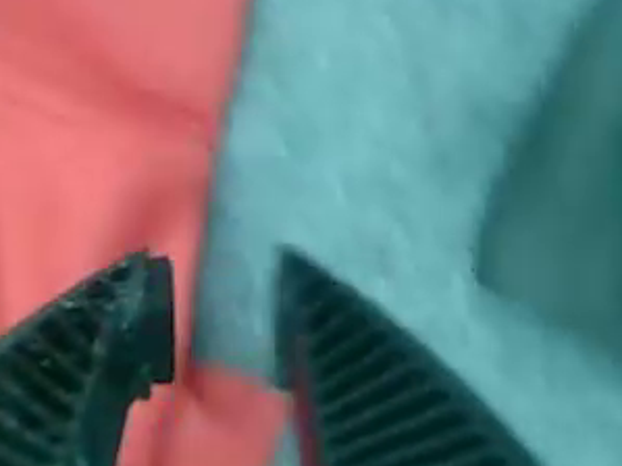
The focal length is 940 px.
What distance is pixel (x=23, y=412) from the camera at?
About 9.9 centimetres

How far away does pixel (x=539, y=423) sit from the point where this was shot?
About 25.8 centimetres

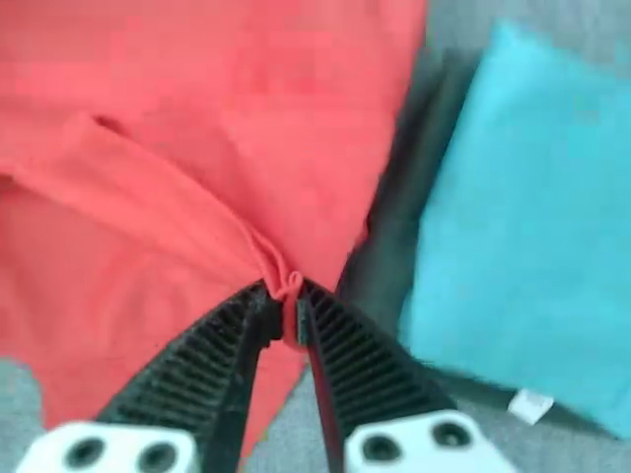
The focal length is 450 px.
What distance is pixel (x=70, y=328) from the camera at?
About 20.8 centimetres

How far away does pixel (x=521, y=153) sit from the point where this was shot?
About 17.3 centimetres

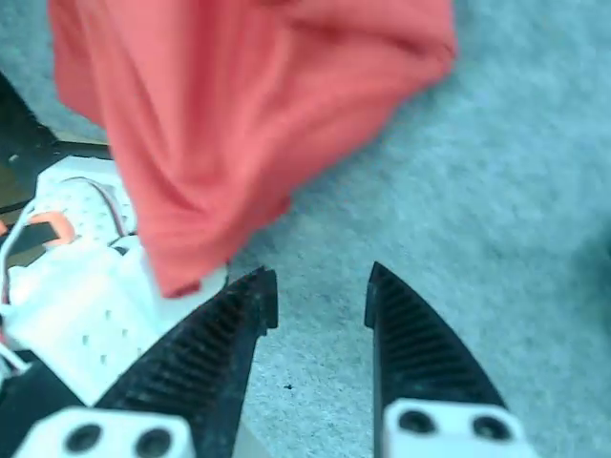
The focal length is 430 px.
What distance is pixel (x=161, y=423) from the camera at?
About 7.4 centimetres

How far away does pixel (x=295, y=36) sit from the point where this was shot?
About 14.2 centimetres

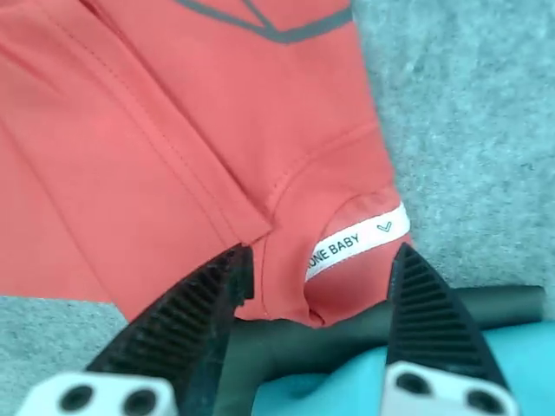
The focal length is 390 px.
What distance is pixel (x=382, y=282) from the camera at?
About 15.7 centimetres

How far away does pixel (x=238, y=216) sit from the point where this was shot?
About 15.7 centimetres

